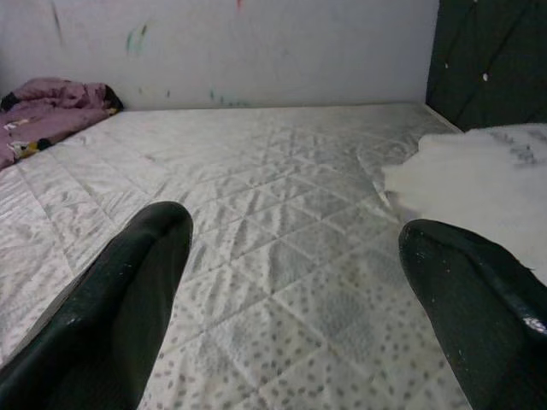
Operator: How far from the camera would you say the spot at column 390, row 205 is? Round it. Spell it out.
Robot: Sixty-six centimetres
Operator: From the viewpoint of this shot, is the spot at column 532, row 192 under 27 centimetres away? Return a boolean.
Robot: False
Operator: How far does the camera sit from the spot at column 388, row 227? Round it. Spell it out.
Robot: Sixty centimetres
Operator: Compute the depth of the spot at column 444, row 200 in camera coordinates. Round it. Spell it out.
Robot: Forty-six centimetres
